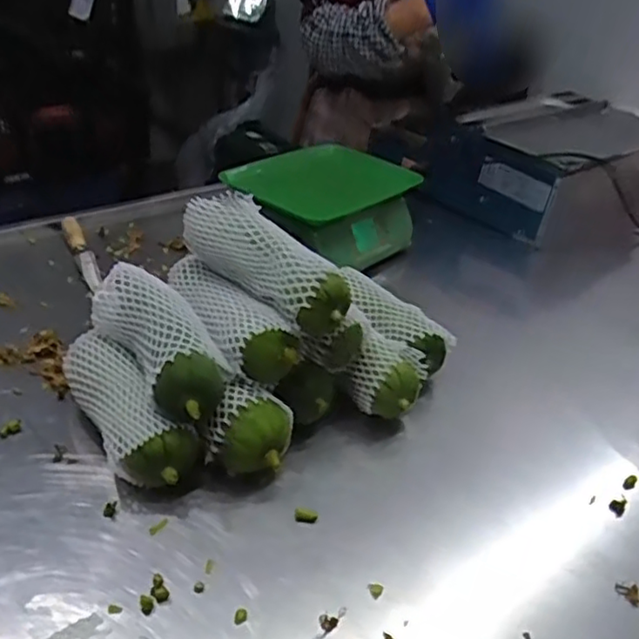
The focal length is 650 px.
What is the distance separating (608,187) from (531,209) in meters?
0.150

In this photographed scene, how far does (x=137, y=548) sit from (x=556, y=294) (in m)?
0.919

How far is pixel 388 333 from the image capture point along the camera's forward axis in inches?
30.50

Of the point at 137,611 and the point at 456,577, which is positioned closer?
the point at 137,611

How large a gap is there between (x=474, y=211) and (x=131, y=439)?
0.799m

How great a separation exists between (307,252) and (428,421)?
0.818 ft

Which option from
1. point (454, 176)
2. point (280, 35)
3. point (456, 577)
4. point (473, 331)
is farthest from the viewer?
point (280, 35)

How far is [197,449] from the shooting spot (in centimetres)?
60.6

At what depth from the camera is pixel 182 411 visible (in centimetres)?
57.8

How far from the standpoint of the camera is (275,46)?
2274 millimetres

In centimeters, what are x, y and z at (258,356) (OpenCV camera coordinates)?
(-5.9, 3.6, 62.9)

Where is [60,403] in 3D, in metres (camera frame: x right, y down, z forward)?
(-0.277, 0.090, 0.699)

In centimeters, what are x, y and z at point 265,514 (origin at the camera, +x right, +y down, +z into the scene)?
(-5.0, 18.0, 60.6)

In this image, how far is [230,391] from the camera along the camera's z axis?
0.625m

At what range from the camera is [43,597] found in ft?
1.695

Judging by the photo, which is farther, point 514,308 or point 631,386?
point 631,386

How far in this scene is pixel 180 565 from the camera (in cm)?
55.4

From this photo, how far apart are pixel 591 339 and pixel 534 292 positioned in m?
0.209

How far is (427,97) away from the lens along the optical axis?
117.9cm

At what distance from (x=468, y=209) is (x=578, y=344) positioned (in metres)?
0.394

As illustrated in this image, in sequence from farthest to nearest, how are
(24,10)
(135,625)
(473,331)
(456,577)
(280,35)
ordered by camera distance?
(280,35)
(24,10)
(473,331)
(456,577)
(135,625)

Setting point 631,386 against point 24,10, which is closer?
point 631,386

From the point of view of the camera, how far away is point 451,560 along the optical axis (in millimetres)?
593
